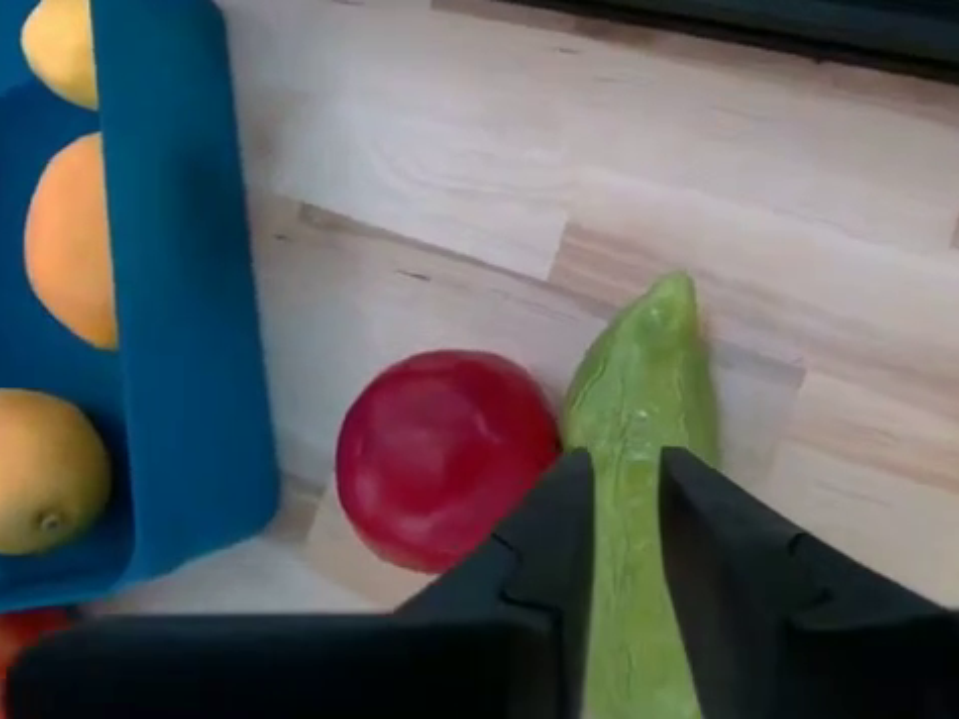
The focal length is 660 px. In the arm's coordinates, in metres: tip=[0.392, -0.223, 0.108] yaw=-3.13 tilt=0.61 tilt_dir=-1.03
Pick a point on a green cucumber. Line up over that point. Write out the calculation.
Green cucumber: pixel (643, 400)
Spot straight below the gripper: (704, 473)
Offset right in the picture ≈ -0.013 m
Offset up in the picture ≈ 0.021 m
Picture right, in the arm's axes = (cos(yaw), sin(yaw)) = (cos(-3.13), sin(-3.13)) = (-1.000, -0.012)
Picture up, in the arm's axes = (-sin(yaw), cos(yaw)) = (0.012, -1.000)
Move = offset right * picture right + offset up * picture up = -0.013 * (-1.000, -0.012) + 0.021 * (0.012, -1.000) = (0.013, -0.021) m
Target = tip + move = (0.392, -0.223) + (0.013, -0.021) = (0.405, -0.244) m
Distance to move = sqrt(0.013^2 + (-0.021)^2) = 0.025 m
Already lined up (within 0.02 m)? 0.025 >= 0.02, so no
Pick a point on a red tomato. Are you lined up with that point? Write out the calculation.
Red tomato: pixel (449, 435)
Spot straight below the gripper: (704, 473)
Offset right in the picture ≈ -0.062 m
Offset up in the picture ≈ 0.011 m
Picture right, in the arm's axes = (cos(yaw), sin(yaw)) = (cos(-3.13), sin(-3.13)) = (-1.000, -0.012)
Picture up, in the arm's axes = (-sin(yaw), cos(yaw)) = (0.012, -1.000)
Move = offset right * picture right + offset up * picture up = -0.062 * (-1.000, -0.012) + 0.011 * (0.012, -1.000) = (0.062, -0.010) m
Target = tip + move = (0.392, -0.223) + (0.062, -0.010) = (0.454, -0.233) m
Distance to move = sqrt(0.062^2 + (-0.010)^2) = 0.063 m
Lined up (within 0.02 m)? 0.063 >= 0.02, so no
